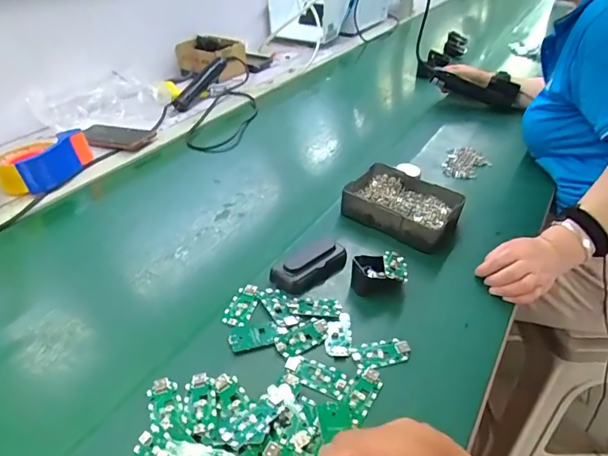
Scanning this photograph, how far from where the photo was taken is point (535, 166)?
867 mm

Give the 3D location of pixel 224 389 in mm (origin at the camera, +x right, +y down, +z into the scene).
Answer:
(-79, 161, 442)

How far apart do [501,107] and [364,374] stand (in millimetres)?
834

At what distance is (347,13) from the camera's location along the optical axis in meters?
1.455

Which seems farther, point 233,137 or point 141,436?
point 233,137

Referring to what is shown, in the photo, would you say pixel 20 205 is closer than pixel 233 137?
Yes

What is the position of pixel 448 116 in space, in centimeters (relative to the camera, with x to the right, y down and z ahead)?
(33.6, -26.1, 103.9)

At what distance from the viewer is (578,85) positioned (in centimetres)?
72.4

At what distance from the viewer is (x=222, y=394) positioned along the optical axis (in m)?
0.441

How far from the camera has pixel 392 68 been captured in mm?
1565

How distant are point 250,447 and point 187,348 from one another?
373 millimetres

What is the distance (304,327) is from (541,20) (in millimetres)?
1849

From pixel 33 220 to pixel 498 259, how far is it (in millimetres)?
728

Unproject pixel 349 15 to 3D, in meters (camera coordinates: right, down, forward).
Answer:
(0.153, -0.711, 1.490)

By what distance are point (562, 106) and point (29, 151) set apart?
0.932m

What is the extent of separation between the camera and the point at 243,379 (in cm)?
72.1

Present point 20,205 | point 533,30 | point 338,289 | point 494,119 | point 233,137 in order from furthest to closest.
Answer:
1. point 533,30
2. point 494,119
3. point 233,137
4. point 20,205
5. point 338,289

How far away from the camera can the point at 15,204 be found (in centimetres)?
72.2

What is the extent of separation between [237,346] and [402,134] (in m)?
0.764

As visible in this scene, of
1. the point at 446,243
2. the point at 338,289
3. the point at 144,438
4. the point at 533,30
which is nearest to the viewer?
the point at 144,438

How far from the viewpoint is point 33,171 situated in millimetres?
742

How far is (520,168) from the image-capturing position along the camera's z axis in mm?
859
